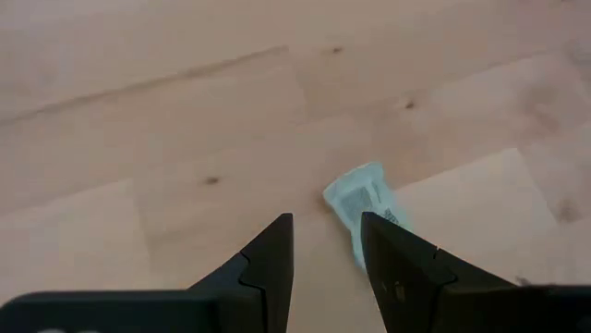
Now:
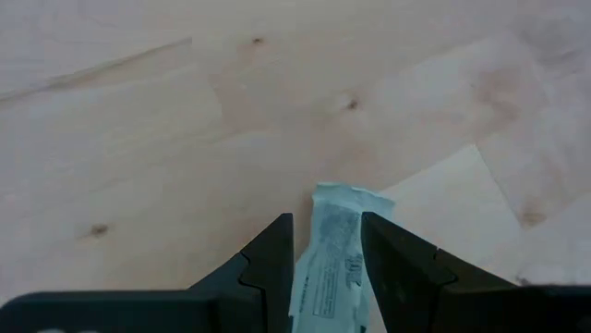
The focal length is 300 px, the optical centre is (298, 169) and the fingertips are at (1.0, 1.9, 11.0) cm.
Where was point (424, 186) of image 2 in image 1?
[467, 178]
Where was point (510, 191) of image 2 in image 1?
[547, 191]
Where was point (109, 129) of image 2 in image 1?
[224, 108]
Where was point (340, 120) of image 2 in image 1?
[398, 117]
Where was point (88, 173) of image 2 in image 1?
[208, 138]
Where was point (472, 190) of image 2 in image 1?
[511, 185]
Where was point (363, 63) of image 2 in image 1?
[422, 72]
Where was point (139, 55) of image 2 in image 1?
[248, 57]
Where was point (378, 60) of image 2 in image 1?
[435, 70]
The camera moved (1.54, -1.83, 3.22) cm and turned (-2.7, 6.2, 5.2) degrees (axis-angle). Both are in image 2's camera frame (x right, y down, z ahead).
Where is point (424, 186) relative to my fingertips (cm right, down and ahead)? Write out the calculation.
Match in image 1: (467, 178)
Lens distortion: small
Without the rotation = (467, 178) rotated by (2.7, -6.2, -5.2) degrees = (426, 151)
Parallax in y = 151 - 186 = -35 px
Pixels from centre = 151 - 169 = -18 px
Depth = (focal length · move down - pixels from centre · move ahead) / parallax = (300 · (-1.83) - (-18) · 3.22) / (-35) = (-549 - (-57.96)) / (-35) = -491.04 / (-35) = 14.0 cm
Right of the camera = (x - centre x) · depth / focal length = (424 - 298) · 14.0 / 300 = 5.9 cm
Down from the camera = (y - centre y) · depth / focal length = (186 - 169) · 14.0 / 300 = 0.8 cm
From the fingertips = (right, down, depth) - fingertips = (5.9, 0.8, 14.0) - (1.0, 1.9, 11.0) = (4.9, -1.1, 3.0) cm
Between the fingers? no
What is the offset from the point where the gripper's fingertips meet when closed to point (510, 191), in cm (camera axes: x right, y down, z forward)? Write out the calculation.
Match in image 1: (547, 191)
Lens distortion: small
Without the rotation = (547, 191) rotated by (2.7, -6.2, -5.2) degrees = (497, 156)
Parallax in y = 156 - 191 = -35 px
Pixels from centre = 156 - 169 = -13 px
Depth = (focal length · move down - pixels from centre · move ahead) / parallax = (300 · (-1.83) - (-13) · 3.22) / (-35) = (-549 - (-41.86)) / (-35) = -507.14 / (-35) = 14.5 cm
Right of the camera ≈ 10.4 cm
Down from the camera ≈ 1.1 cm
From the fingertips = (right, down, depth) - fingertips = (10.4, 1.1, 14.5) - (1.0, 1.9, 11.0) = (9.4, -0.8, 3.5) cm
Between the fingers? no
